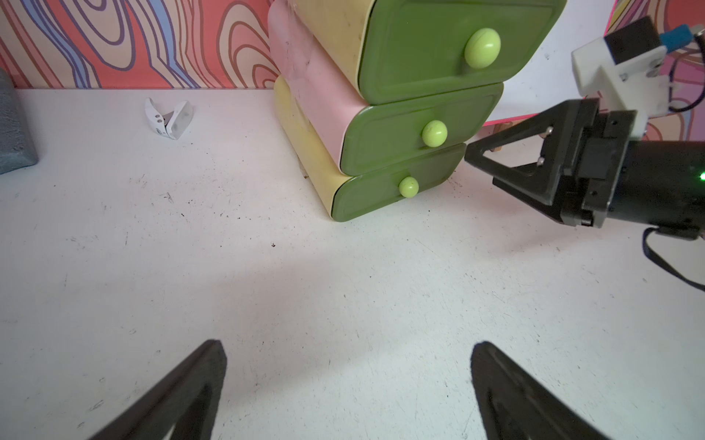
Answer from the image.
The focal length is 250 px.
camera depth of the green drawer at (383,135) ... 21.7 cm
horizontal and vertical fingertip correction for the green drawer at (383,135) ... Right: 2.6 cm, up: 5.0 cm
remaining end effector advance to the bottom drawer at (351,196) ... 18.6 cm
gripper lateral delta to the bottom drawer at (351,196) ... Left: 0.3 cm
